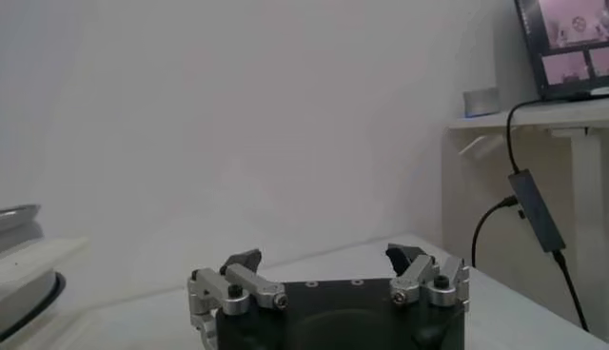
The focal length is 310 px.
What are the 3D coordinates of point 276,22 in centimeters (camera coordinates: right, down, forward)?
(-5.5, -28.6, 56.3)

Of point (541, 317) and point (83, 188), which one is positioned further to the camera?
point (83, 188)

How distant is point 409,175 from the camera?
66.0cm

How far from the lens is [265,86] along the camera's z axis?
57.5 cm

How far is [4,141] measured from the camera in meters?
0.512

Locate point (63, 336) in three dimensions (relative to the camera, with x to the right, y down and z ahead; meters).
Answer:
(-0.177, 0.112, 0.225)

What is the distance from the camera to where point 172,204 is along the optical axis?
0.573 meters

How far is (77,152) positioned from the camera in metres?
0.533

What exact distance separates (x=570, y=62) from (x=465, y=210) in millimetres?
349

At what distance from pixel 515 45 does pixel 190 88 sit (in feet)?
2.212

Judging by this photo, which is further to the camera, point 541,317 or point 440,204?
point 440,204

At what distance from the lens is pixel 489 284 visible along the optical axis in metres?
0.422

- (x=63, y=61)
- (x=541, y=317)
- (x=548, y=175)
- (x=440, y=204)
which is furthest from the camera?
(x=440, y=204)

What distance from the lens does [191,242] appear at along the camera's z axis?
58.8cm

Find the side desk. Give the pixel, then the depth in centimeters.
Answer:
[533,119], 44.9 centimeters

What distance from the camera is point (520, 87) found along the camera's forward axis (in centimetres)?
68.3

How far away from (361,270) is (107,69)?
1.796 feet

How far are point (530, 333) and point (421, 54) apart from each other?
512mm
